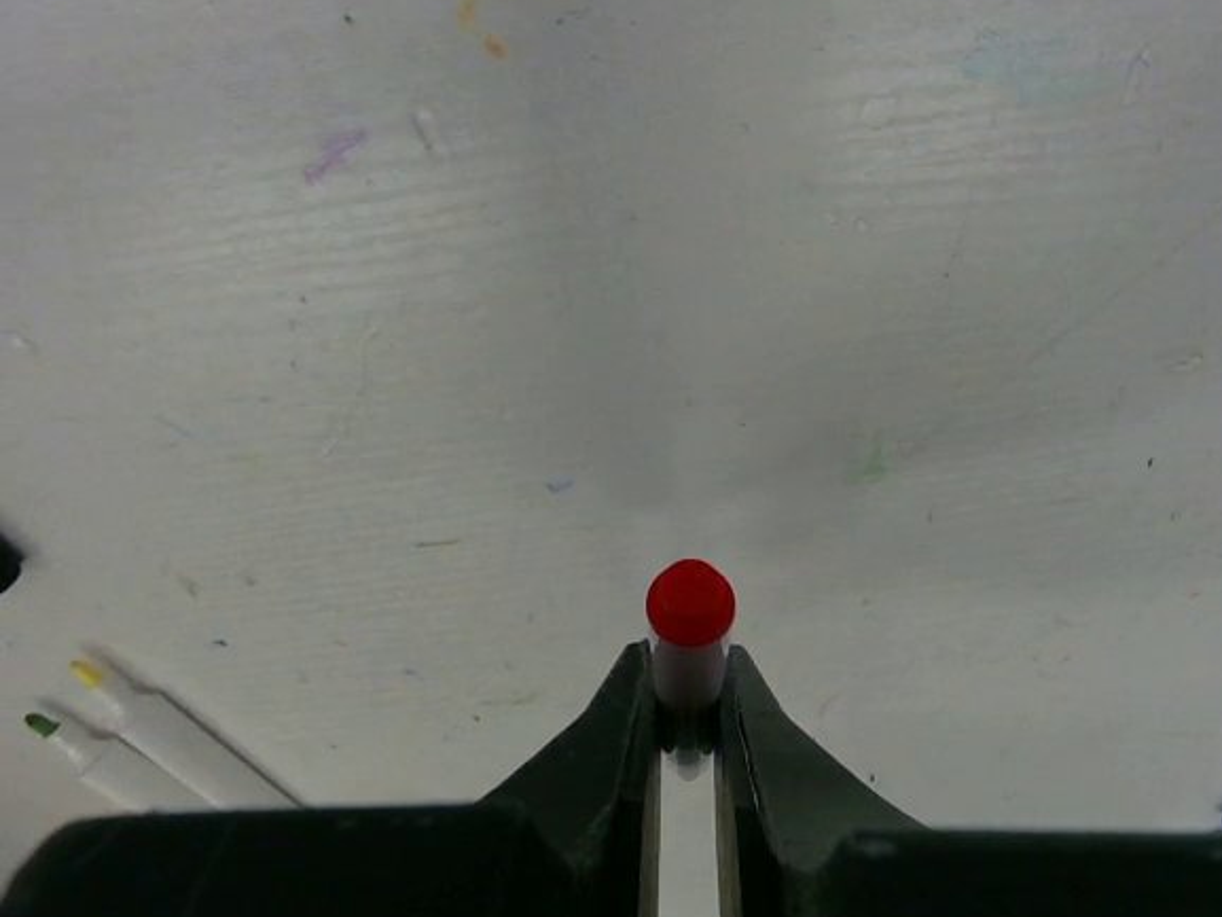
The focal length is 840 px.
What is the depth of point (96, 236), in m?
0.14
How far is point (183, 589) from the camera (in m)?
0.19
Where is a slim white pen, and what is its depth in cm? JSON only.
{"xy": [106, 765], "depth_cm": 23.0}
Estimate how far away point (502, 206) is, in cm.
13.1
